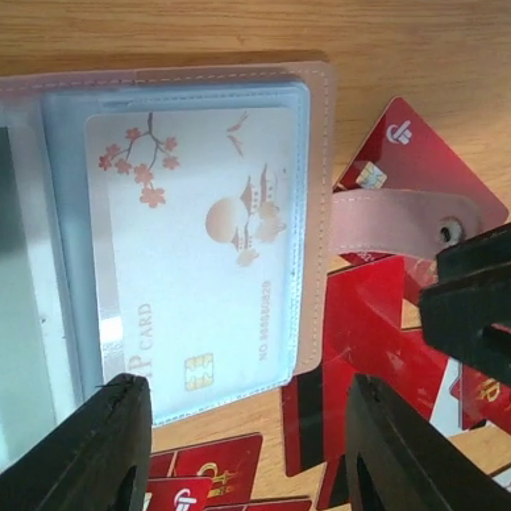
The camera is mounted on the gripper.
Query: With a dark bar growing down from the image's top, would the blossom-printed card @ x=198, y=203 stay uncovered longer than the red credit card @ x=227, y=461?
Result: No.
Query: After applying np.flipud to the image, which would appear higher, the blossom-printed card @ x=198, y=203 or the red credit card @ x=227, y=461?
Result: The red credit card.
